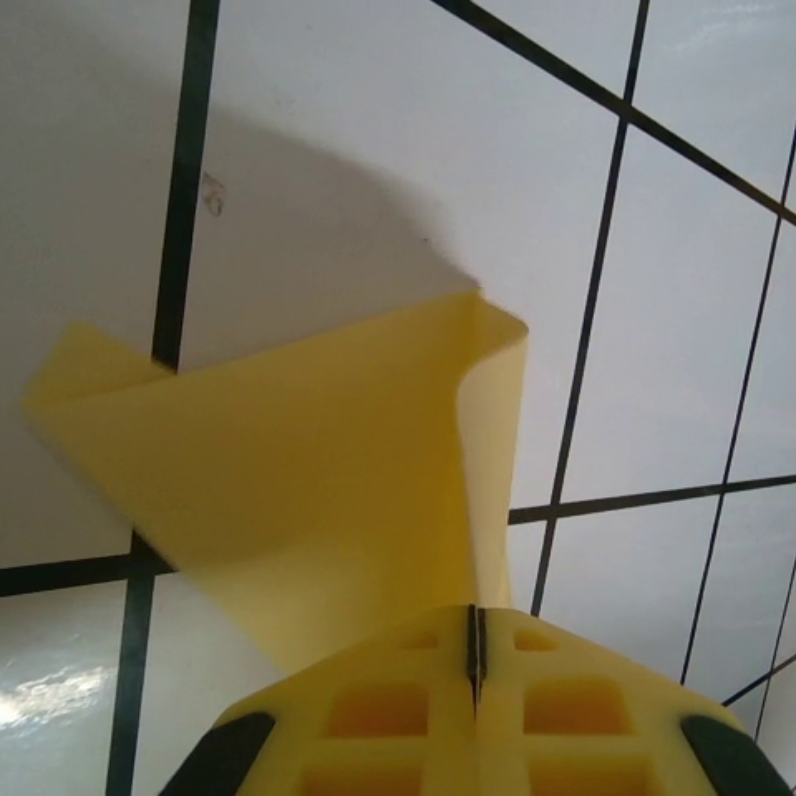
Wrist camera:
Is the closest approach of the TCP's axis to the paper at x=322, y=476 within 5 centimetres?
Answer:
yes
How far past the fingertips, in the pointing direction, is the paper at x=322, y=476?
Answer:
~28 millimetres
